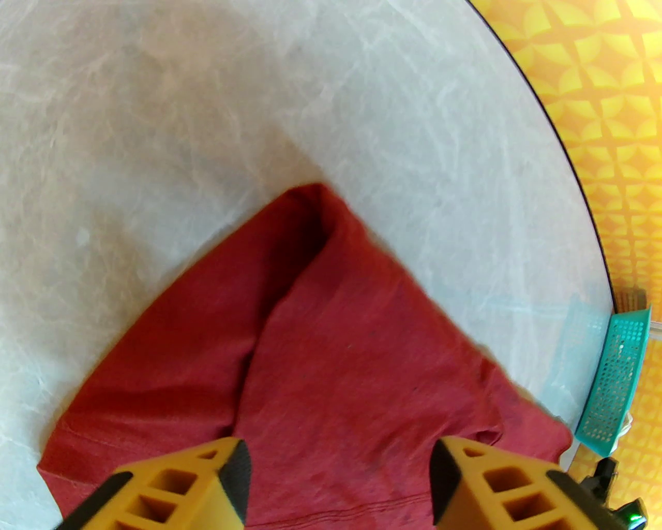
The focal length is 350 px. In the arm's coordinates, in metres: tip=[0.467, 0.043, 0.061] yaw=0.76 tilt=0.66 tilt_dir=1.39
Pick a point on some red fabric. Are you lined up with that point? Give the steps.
Red fabric: at (297, 343)
Spot straight below the gripper: (252, 383)
Error right in the image ~ 0.020 m
Error up in the image ~ 0.014 m
Image right, in the arm's axes = (cos(yaw), sin(yaw)) = (cos(0.76), sin(0.76)) = (0.725, 0.689)
Image up, in the arm's axes = (-sin(yaw), cos(yaw)) = (-0.689, 0.725)
Move = error right * image right + error up * image up = 0.020 * (0.725, 0.689) + 0.014 * (-0.689, 0.725) = (0.005, 0.024) m
New position = tip + move = (0.467, 0.043) + (0.005, 0.024) = (0.472, 0.067) m
Distance to move = sqrt(0.005**2 + 0.024**2) = 0.025 m
Lined up (within 0.02 m)? 0.025 >= 0.02, so no
